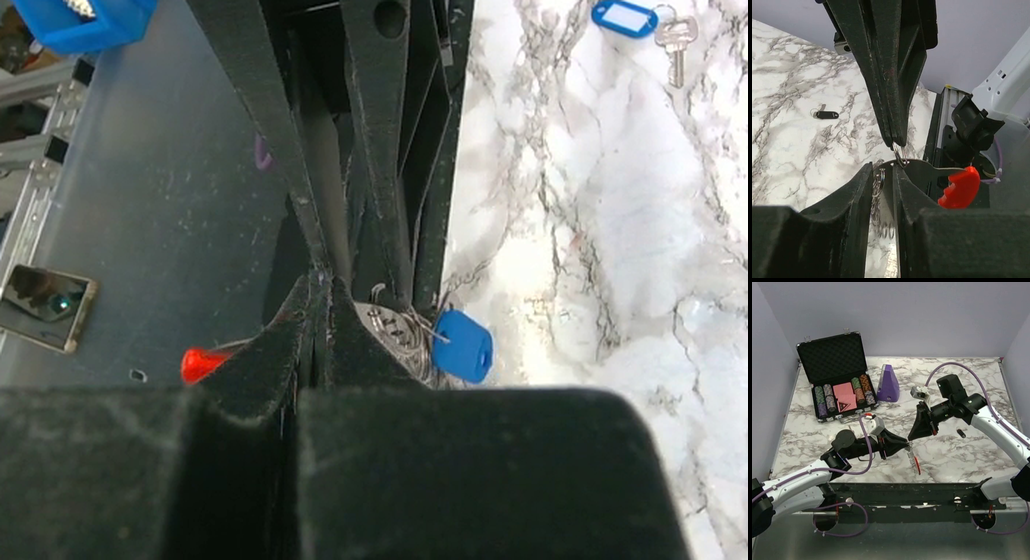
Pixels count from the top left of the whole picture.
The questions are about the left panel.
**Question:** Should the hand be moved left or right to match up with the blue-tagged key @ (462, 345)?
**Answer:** right

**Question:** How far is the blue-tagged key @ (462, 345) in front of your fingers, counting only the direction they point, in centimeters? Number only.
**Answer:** 9.6

